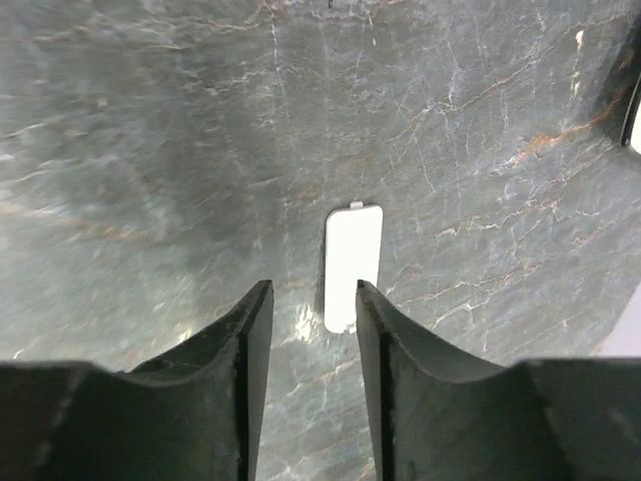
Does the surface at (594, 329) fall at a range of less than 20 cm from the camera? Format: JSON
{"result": false}
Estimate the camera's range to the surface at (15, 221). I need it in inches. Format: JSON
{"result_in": 4.4}
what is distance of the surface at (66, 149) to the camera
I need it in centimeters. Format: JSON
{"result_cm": 11.0}
